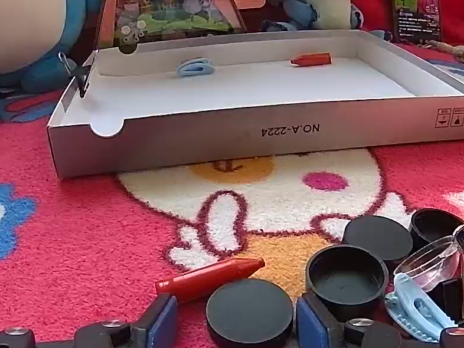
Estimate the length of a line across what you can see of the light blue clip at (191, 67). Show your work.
True span: about 3.5 cm
Endpoints: (177, 69), (212, 65)
Apparent span = sqrt((212 - 177)^2 + (69 - 65)^2) = 35 px
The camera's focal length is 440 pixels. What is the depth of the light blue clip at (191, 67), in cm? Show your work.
Distance from the camera = focal length * true span / apparent span = 440 * 3.5 / 35 = 44.0 cm
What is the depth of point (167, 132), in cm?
25.4
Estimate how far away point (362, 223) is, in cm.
20.3
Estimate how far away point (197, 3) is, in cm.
45.2
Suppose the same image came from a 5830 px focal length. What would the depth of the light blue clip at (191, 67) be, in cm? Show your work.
Distance from the camera = focal length * true span / apparent span = 5830 * 3.5 / 35 = 583.0 cm
